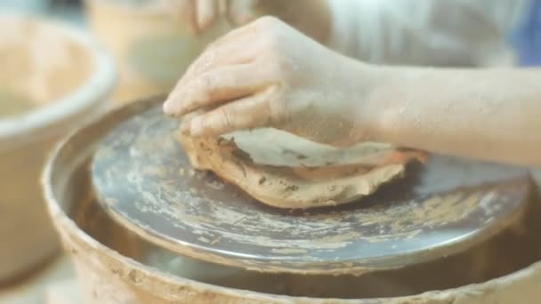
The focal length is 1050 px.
the round metal disc depth from viewpoint	68.6 centimeters
distance from camera to the lump of wet clay	74.2 centimeters
true-size winner the lump of wet clay vs the round metal disc	the round metal disc
the round metal disc located at 298,236 → the lump of wet clay located at 297,166 length	7.2 centimeters
